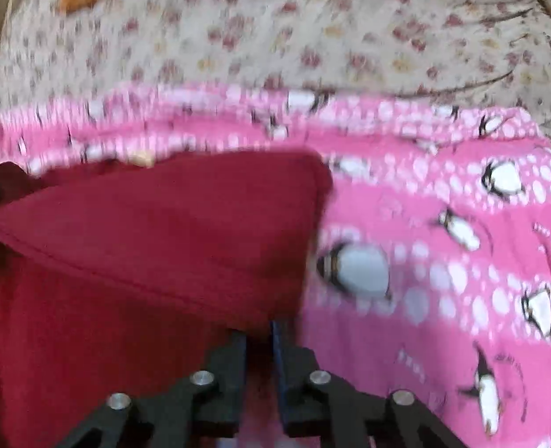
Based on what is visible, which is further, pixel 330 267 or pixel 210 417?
pixel 330 267

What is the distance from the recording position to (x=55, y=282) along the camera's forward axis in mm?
145

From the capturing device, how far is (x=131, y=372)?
0.361ft

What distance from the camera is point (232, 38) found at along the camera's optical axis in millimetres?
308

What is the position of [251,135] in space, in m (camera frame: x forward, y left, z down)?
(0.307, 0.027, -0.104)

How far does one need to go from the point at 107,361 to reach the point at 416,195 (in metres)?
0.271

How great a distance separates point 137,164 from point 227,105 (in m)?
0.129

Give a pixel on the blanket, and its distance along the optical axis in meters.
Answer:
(465, 262), 0.166 meters

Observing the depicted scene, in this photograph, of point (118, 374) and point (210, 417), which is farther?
point (118, 374)

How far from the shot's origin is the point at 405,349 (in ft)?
0.403

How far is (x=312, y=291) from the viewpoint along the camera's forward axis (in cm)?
15.7

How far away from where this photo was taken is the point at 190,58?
31.7 cm

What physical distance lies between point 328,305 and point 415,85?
295 mm

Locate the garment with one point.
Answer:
[161, 227]

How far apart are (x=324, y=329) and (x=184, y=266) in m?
0.083

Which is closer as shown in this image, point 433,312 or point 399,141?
point 433,312

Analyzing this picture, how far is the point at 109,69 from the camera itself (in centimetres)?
33.7

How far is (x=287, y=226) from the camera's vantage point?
15.7 centimetres

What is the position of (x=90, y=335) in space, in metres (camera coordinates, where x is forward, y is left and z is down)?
(0.123, 0.110, 0.063)
